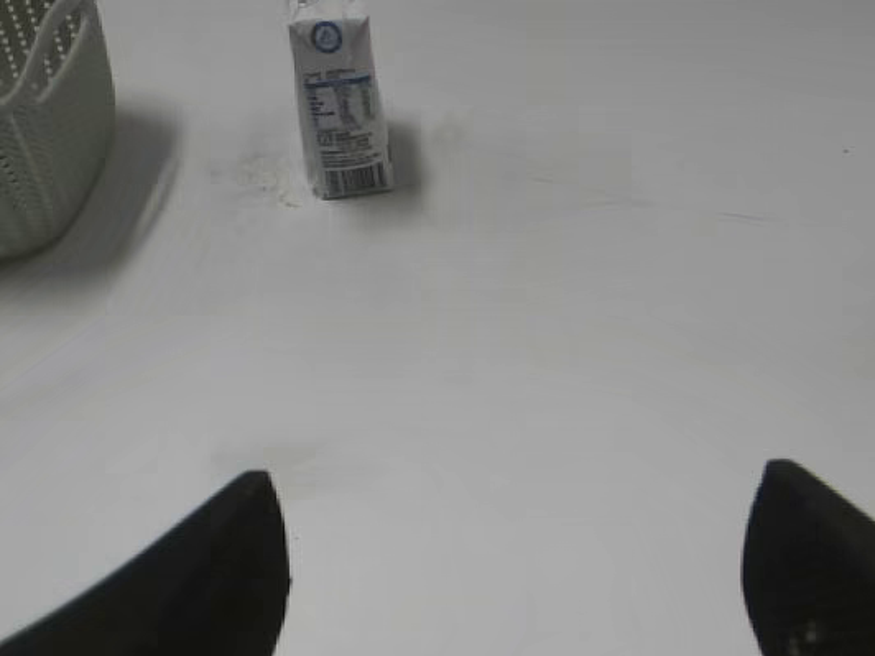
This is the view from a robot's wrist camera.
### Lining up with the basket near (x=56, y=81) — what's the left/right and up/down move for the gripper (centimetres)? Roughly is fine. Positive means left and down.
[20, -4]

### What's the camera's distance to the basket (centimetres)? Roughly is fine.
36

